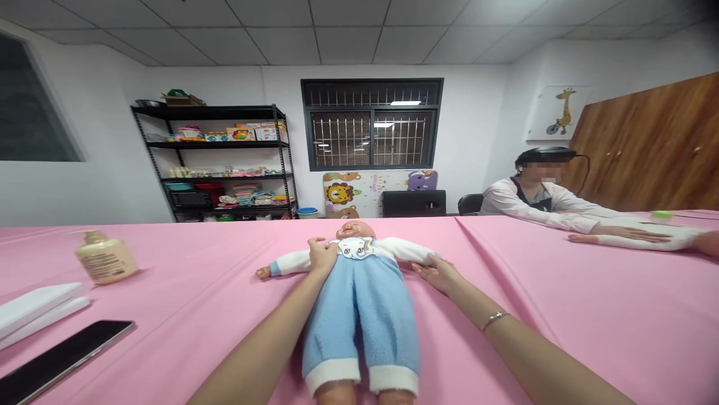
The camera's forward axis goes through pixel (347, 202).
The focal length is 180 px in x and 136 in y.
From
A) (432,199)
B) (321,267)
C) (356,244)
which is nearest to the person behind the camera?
(321,267)

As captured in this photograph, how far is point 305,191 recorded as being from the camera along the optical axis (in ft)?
8.049

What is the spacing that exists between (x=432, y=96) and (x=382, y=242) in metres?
2.818

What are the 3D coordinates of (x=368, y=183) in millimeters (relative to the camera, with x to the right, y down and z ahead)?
(282, -335, 2439)

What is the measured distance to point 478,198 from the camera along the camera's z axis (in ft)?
4.240

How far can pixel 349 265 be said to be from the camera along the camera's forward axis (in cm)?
37.2

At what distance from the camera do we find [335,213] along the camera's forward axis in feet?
8.047

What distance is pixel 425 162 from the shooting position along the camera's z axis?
2.483 m

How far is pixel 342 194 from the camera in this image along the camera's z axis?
2.355 m

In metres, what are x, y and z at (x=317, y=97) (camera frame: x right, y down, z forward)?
(-0.367, -1.679, 2.177)

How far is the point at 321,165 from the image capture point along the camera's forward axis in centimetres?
247.7

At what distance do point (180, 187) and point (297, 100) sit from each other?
2111 mm

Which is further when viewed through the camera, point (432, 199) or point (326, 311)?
point (432, 199)

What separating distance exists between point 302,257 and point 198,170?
268.9cm

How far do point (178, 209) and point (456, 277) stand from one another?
3.417 m

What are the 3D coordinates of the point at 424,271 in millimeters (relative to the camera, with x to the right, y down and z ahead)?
(183, 220, 427)

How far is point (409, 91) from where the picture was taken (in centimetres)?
222.4

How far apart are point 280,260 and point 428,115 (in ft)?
9.215

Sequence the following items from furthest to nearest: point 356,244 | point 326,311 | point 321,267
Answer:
point 356,244, point 321,267, point 326,311

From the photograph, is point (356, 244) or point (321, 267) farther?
point (356, 244)

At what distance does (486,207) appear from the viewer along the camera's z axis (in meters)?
1.267

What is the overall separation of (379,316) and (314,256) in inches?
7.17
